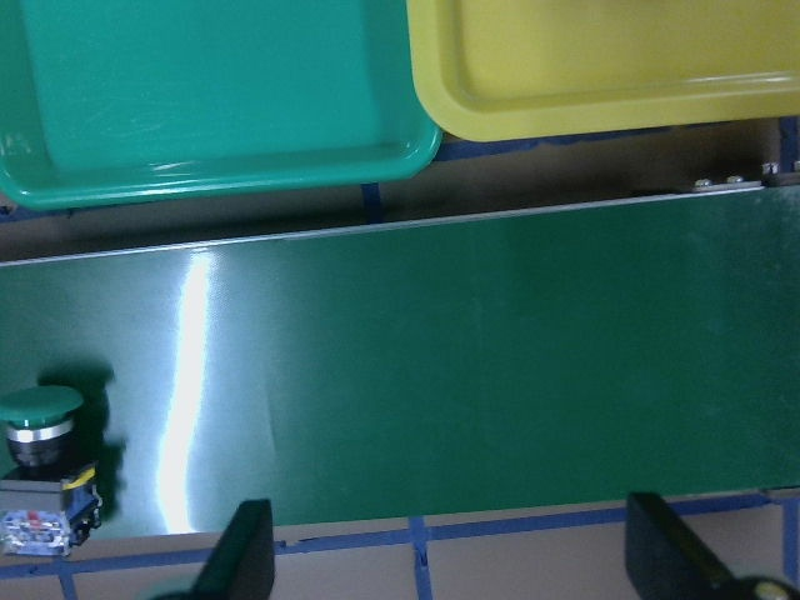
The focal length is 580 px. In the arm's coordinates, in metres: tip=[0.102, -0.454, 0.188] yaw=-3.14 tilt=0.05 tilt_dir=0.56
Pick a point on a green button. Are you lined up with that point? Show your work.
Green button: at (34, 406)
Where the gripper would land: (438, 382)
Error right in the picture ≈ -0.193 m
Error up in the picture ≈ -0.005 m
Picture right, in the arm's axes = (cos(yaw), sin(yaw)) = (cos(-3.14), sin(-3.14)) = (-1.000, -0.002)
Picture up, in the arm's axes = (-sin(yaw), cos(yaw)) = (0.002, -1.000)
Move = error right × picture right + error up × picture up = -0.193 × (-1.000, -0.002) + (-0.005) × (0.002, -1.000) = (0.193, 0.005) m
New position = tip + move = (0.102, -0.454) + (0.193, 0.005) = (0.295, -0.449) m
Length of the move = √(0.193² + 0.005²) = 0.193 m
Lined up (within 0.02 m)? 0.193 ≥ 0.02, so no
